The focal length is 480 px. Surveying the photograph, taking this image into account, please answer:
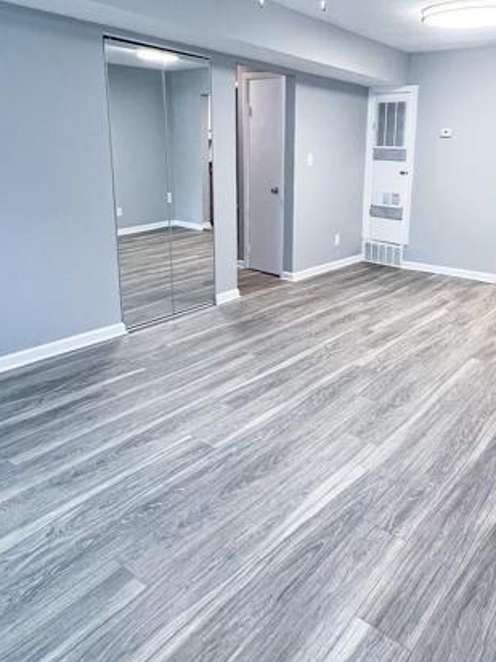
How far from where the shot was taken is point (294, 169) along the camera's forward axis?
4.94 m

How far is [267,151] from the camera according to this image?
200 inches

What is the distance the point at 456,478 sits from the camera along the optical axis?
2.22 metres

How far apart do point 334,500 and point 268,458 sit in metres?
0.42

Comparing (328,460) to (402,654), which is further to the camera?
(328,460)

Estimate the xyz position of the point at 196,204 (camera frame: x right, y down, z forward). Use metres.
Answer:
(-0.42, -1.12, 4.21)

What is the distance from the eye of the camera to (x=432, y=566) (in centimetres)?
180

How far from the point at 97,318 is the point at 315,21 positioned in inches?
122

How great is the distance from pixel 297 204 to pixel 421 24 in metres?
2.11

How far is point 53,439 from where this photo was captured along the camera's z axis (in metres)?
2.73

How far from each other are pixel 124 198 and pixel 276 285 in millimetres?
1996

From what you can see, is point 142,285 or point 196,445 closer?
point 196,445

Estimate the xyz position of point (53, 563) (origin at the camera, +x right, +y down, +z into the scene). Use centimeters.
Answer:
(-66, 81, 201)

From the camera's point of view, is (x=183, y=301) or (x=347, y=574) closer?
(x=347, y=574)

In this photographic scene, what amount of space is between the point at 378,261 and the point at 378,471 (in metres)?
4.24

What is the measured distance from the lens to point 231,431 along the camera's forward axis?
8.84 feet

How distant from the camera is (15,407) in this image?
305 cm

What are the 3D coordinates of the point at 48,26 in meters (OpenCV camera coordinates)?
(-1.22, -1.92, 3.04)

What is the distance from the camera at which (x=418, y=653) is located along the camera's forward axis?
5.02 ft

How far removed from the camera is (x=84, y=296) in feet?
12.3

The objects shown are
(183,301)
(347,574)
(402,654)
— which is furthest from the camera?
(183,301)

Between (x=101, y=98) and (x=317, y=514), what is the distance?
299 cm

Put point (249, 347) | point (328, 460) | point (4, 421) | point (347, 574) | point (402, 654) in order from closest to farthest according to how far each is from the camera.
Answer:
point (402, 654) → point (347, 574) → point (328, 460) → point (4, 421) → point (249, 347)
